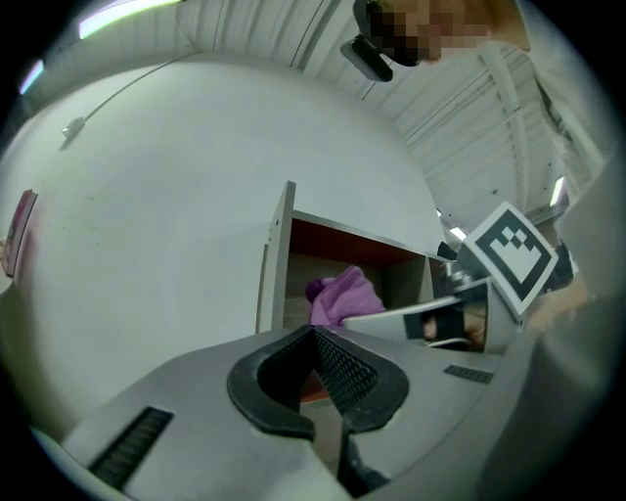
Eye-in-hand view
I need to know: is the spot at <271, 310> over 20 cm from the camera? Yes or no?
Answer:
no
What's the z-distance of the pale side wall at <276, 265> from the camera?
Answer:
14.9 cm
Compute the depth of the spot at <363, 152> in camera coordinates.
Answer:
56.0 cm
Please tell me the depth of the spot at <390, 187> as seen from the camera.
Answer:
55.9 cm
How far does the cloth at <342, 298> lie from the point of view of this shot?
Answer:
14.6 cm
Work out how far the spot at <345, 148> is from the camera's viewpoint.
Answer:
50.9 cm
